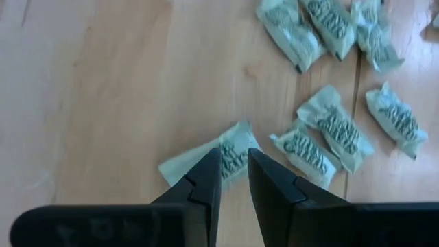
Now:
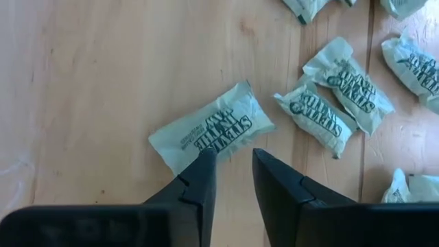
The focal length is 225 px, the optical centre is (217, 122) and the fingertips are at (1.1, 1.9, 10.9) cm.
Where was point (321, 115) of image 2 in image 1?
[310, 155]
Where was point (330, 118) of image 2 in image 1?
[317, 157]
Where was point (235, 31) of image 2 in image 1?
[240, 75]
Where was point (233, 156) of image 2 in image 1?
[232, 189]
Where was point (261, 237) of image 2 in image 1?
out of view
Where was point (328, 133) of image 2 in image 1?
[315, 171]
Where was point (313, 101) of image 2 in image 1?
[304, 141]
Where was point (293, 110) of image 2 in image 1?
[286, 149]
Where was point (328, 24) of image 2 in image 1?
[321, 73]
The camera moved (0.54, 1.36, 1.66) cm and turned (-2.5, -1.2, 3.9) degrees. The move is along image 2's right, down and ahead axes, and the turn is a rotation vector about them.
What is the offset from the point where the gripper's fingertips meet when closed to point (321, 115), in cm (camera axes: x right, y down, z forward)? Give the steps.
In image 1: (310, 155)
Lens distortion: small
Without the rotation = (310, 155) rotated by (2.5, 1.2, -3.9) degrees = (317, 139)
Shift in y = 139 - 115 = 24 px
Pixels from centre = 139 - 122 = 17 px
Depth = (focal length * move down - pixels from centre * move ahead) / shift = (225 * 1.36 - 17 * 1.66) / 24 = (306 - 28.22) / 24 = 277.78 / 24 = 11.6 cm
Right of the camera = (x - centre x) * depth / focal length = (321 - 217) * 11.6 / 225 = 5.4 cm
Down from the camera = (y - centre y) * depth / focal length = (115 - 122) * 11.6 / 225 = -0.4 cm
Offset = (right, down, depth) - fingertips = (5.4, -0.4, 11.6) - (1.1, 1.9, 10.9) = (4.3, -2.3, 0.7) cm
Between the fingers? no
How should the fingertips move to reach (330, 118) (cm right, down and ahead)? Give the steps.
In image 1: (317, 157)
Lens distortion: small
Without the rotation = (317, 157) rotated by (2.5, 1.2, -3.9) degrees = (324, 140)
Shift in y = 140 - 118 = 22 px
Pixels from centre = 140 - 122 = 18 px
Depth = (focal length * move down - pixels from centre * move ahead) / shift = (225 * 1.36 - 18 * 1.66) / 22 = (306 - 29.88) / 22 = 276.12 / 22 = 12.6 cm
Right of the camera = (x - centre x) * depth / focal length = (330 - 217) * 12.6 / 225 = 6.3 cm
Down from the camera = (y - centre y) * depth / focal length = (118 - 122) * 12.6 / 225 = -0.2 cm
Offset = (right, down, depth) - fingertips = (6.3, -0.2, 12.6) - (1.1, 1.9, 10.9) = (5.2, -2.1, 1.7) cm
Between the fingers? no
